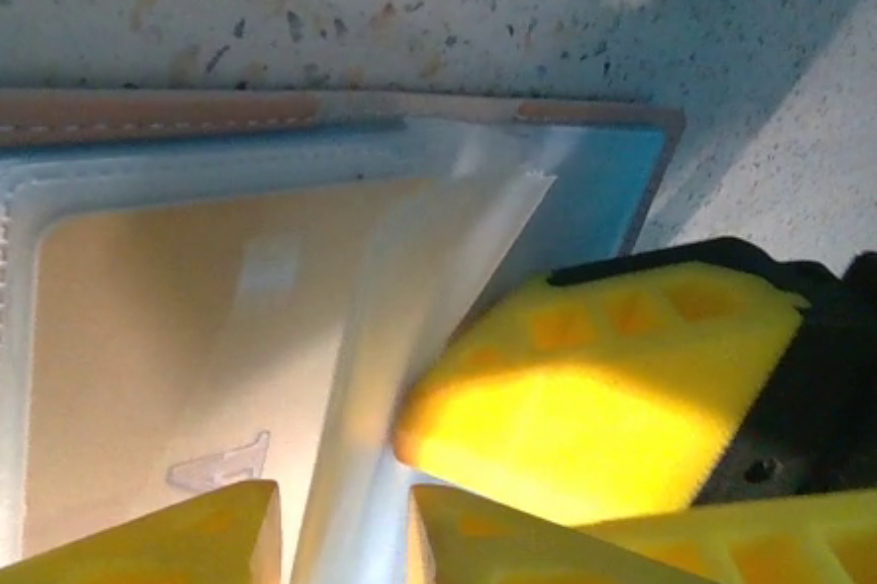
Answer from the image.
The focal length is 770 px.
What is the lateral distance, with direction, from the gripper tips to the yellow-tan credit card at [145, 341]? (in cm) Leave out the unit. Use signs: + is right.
-2.4
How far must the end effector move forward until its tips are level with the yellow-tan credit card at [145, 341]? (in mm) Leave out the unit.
9
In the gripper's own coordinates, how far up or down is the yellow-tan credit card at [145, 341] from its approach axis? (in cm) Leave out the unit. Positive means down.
-2.0
